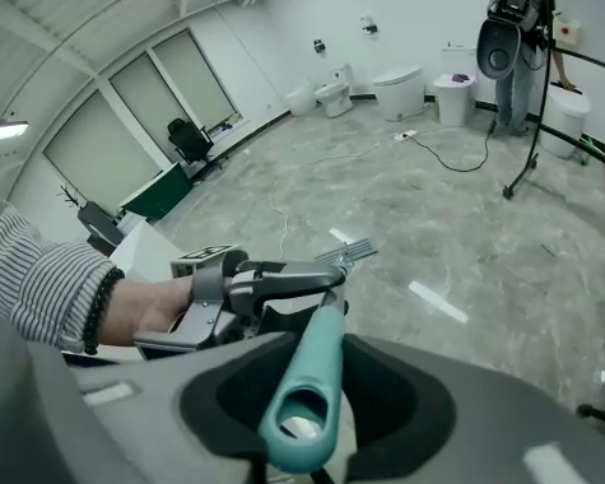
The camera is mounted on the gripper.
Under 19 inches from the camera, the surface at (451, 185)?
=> No
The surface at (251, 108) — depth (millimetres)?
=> 3504 millimetres
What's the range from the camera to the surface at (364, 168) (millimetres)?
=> 1449 millimetres
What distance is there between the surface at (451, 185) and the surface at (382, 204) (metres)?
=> 0.48 metres
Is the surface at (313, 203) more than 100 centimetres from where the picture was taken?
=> Yes
